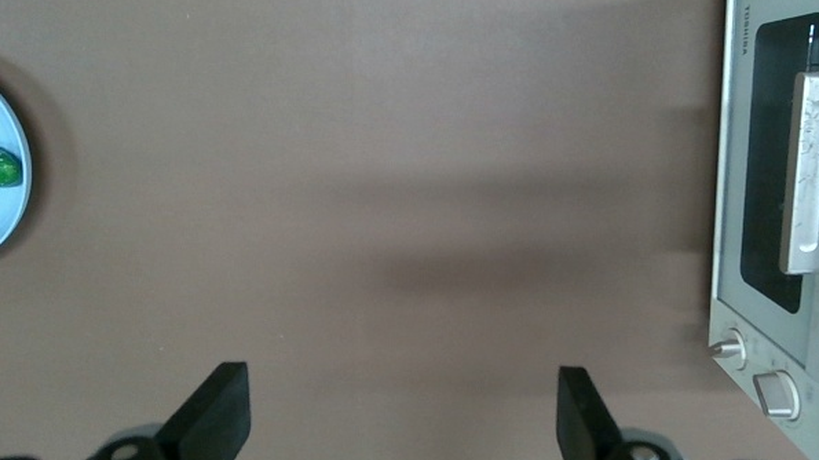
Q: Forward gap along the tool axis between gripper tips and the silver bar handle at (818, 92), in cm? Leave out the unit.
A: 19.2
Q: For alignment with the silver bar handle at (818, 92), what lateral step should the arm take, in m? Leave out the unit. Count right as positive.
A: +0.244
